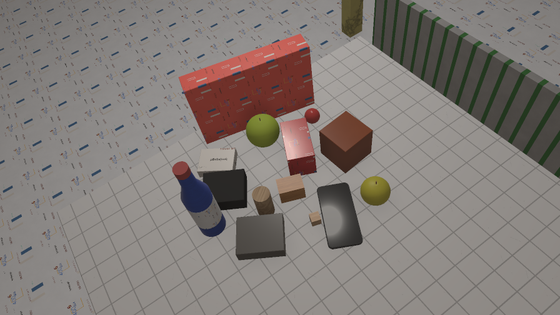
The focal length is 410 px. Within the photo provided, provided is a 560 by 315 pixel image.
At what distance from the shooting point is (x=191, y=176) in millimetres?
767

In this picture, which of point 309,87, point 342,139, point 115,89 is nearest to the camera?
point 342,139

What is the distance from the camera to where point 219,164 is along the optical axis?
1000 mm

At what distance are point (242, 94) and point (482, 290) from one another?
2.149ft

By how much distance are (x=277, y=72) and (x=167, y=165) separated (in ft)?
1.20

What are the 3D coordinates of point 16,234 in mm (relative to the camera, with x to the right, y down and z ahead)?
(-1115, 327, 1751)

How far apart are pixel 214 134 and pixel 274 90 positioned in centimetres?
19.1

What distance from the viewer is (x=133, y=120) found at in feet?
6.74

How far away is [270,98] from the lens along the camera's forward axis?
1.03 metres

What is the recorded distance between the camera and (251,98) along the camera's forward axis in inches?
39.75

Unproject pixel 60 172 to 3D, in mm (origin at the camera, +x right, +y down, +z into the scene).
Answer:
(-1019, 68, 1920)

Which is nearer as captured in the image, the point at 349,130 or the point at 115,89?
the point at 349,130

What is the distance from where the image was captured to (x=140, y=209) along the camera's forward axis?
38.84 inches

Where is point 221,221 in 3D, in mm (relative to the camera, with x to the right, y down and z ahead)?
(-127, 140, 903)

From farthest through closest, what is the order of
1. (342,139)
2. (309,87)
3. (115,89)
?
(115,89), (309,87), (342,139)

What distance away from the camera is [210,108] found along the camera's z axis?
0.98 m

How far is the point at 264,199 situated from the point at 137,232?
1.038ft

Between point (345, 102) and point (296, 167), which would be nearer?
point (296, 167)

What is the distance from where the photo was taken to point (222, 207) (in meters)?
0.94

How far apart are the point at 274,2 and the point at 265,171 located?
1.76 m

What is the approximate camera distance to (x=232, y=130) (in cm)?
107.0

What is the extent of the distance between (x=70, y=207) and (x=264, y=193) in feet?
1.65
